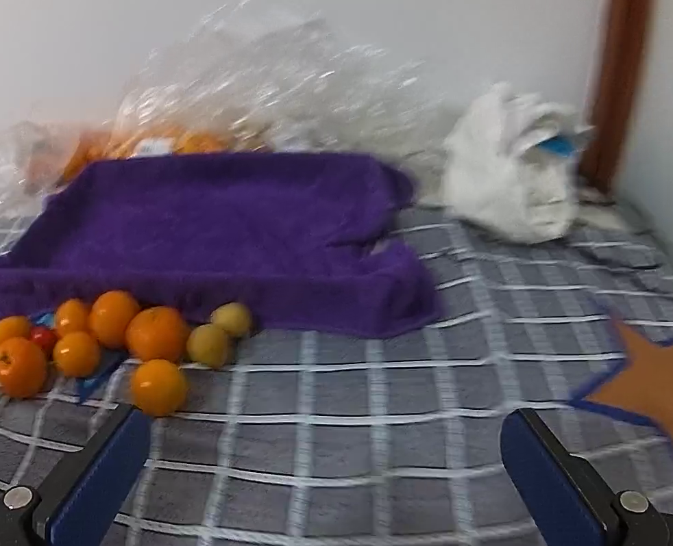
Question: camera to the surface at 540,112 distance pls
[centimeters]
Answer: 36.8 centimeters

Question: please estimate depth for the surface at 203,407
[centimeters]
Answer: 23.5 centimeters

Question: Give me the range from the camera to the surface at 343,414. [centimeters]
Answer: 23.6 centimeters

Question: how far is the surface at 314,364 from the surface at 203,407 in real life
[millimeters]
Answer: 76 millimeters

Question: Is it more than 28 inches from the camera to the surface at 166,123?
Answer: No

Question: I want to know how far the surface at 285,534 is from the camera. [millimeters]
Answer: 175 millimeters

